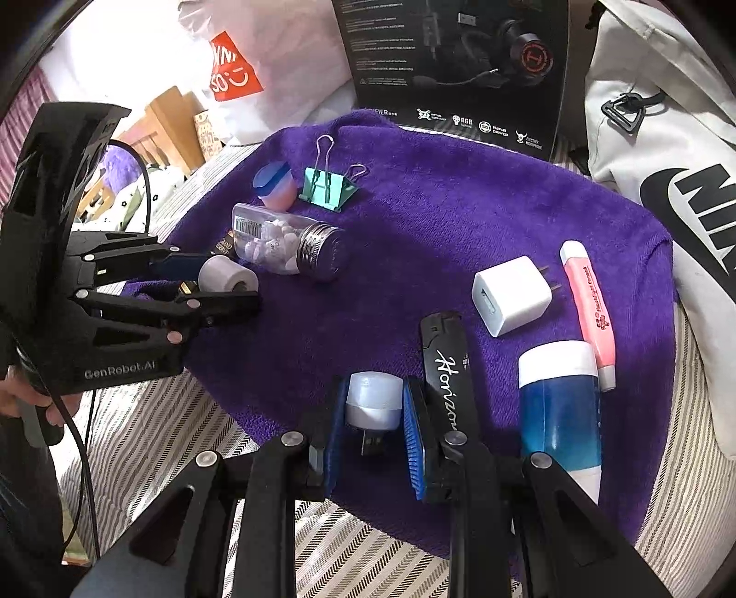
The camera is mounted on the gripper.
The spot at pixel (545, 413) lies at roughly 8 centimetres from the camera.
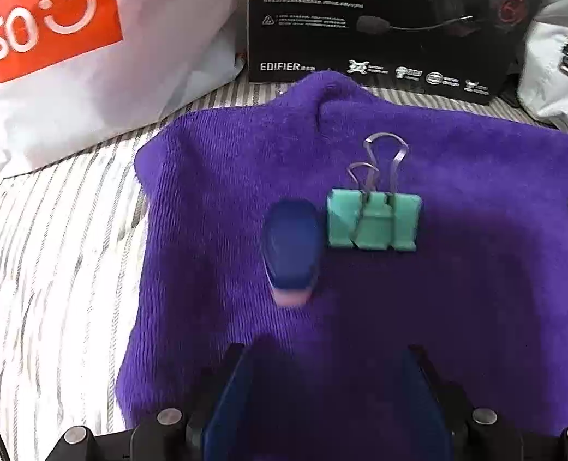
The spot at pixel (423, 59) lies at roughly 21 centimetres from the camera.
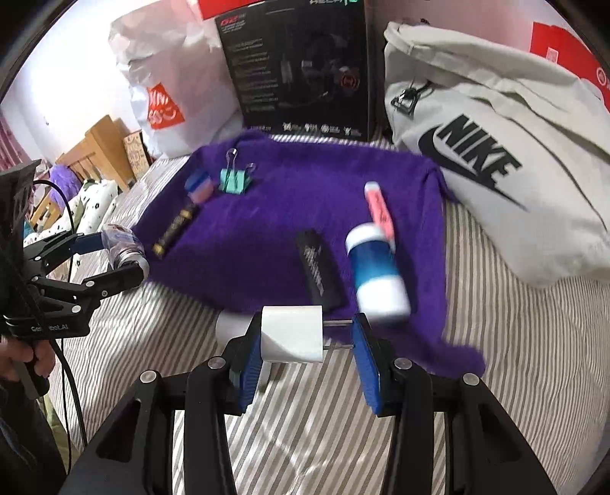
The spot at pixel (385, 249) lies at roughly 17 centimetres from the camera.
